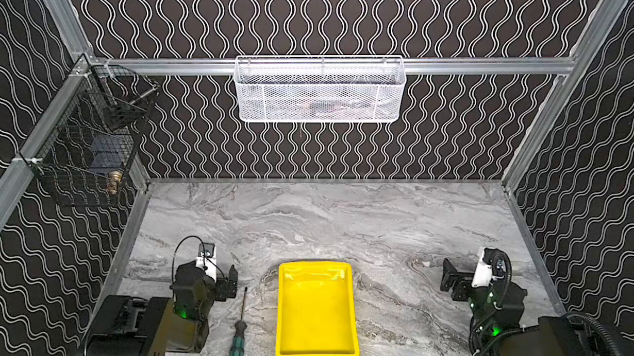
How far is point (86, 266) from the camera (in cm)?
96.7
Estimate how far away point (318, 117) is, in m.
0.929
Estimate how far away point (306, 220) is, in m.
1.132
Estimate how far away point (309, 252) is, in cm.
106.4
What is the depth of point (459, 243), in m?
1.089
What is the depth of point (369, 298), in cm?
97.5
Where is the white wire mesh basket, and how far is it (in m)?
(322, 92), 0.620 m
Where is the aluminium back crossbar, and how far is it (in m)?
(99, 67), 0.930 m
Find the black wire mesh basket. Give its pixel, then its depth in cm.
(92, 147), 92.5 cm
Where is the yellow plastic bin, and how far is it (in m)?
(317, 319), 0.927 m
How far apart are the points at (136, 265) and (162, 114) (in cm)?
42.8
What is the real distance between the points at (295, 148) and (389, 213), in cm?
34.7
